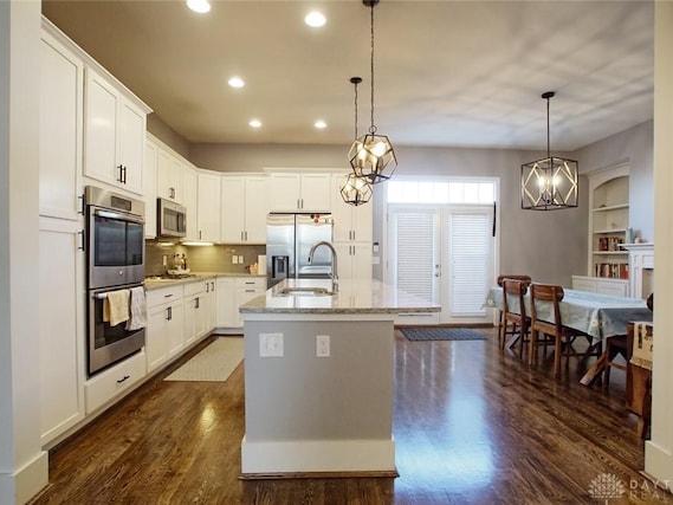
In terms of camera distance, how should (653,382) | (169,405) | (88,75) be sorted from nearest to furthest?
(653,382) < (88,75) < (169,405)

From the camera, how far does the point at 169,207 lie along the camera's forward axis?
449cm

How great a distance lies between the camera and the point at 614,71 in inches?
140

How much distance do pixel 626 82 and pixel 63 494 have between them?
219 inches

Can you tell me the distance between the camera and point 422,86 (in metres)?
3.91

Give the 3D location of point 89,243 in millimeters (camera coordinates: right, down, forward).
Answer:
(-1632, -62, 2495)

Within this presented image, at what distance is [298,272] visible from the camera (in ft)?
17.2

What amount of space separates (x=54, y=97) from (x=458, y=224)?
5472 mm

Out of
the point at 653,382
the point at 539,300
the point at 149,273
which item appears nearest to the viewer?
the point at 653,382

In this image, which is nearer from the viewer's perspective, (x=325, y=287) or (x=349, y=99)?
(x=325, y=287)

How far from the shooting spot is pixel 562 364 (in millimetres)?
4035

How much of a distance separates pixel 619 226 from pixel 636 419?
14.3ft

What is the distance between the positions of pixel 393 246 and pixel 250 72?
11.4 ft

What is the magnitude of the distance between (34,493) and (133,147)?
96.4 inches

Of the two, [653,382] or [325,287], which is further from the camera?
[325,287]

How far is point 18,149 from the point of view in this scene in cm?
181

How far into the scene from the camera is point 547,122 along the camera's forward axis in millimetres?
4921

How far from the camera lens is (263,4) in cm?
264

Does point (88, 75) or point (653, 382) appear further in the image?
point (88, 75)

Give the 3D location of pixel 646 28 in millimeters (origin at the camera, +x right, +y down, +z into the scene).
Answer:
(2411, -1739, 2873)

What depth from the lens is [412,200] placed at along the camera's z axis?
619cm

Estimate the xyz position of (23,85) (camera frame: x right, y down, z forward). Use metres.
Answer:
(-1.52, -0.81, 1.84)

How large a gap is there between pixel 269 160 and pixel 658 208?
16.4ft
